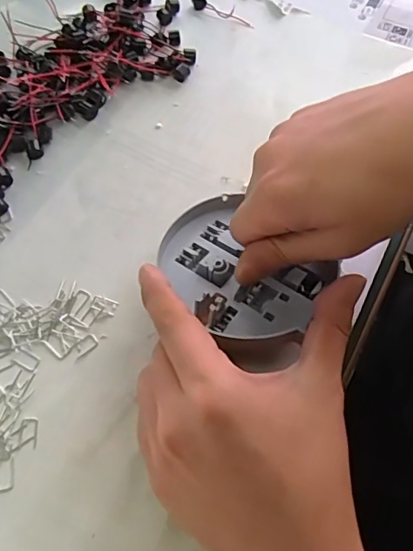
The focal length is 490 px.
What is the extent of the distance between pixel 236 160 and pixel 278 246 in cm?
12.0

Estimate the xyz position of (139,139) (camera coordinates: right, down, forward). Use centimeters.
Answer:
(-4.9, -10.1, 35.8)

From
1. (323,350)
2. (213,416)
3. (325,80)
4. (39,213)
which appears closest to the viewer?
(213,416)

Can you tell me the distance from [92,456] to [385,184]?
0.20 metres

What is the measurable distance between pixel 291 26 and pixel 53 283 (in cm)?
28.7

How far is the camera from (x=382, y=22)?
40.0 cm

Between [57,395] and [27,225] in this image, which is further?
[27,225]

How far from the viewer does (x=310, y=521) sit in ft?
0.69

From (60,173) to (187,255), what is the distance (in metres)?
0.12

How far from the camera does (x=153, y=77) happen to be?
14.88 inches

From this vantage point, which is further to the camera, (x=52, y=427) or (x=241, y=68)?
(x=241, y=68)

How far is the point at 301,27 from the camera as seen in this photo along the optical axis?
15.62 inches

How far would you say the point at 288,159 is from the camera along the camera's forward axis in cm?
22.6

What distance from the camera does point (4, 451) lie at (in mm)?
275

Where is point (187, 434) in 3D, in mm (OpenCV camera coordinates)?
(-8, 67, 216)

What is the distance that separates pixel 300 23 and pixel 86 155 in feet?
0.70

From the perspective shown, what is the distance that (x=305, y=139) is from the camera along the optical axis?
228mm

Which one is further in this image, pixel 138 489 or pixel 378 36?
pixel 378 36

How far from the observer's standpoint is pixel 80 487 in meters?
0.27

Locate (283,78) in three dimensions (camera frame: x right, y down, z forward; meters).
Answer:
(0.062, -0.158, 0.380)

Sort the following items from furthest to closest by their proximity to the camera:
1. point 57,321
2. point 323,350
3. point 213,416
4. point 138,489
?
point 57,321 > point 138,489 > point 323,350 > point 213,416

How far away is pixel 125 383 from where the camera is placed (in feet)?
0.94

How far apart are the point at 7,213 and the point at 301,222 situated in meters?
0.21
